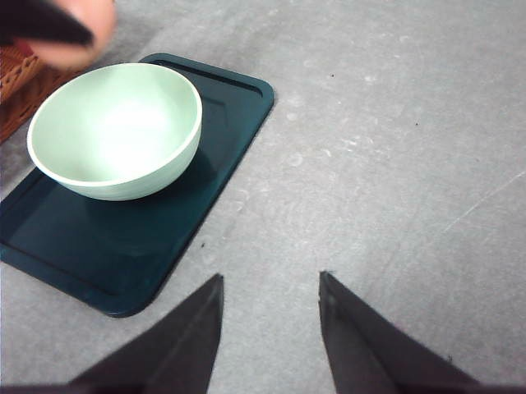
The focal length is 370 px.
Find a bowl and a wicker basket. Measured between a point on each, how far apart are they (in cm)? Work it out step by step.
Bowl: pixel (116, 135), depth ≈ 34.2 cm
Wicker basket: pixel (28, 81), depth ≈ 35.0 cm
Difference in the image plane ≈ 10.0 cm
Depth difference = 35.0 − 34.2 = 0.8 cm
Total distance = √(difference in the image plane² + depth difference²) = √(10.0² + 0.8²) = 10.0 cm
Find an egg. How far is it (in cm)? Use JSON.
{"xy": [95, 14], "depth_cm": 21.2}
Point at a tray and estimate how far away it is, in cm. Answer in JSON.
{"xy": [108, 254], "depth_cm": 29.1}
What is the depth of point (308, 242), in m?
0.300
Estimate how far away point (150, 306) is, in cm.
27.3
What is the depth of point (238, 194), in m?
0.327
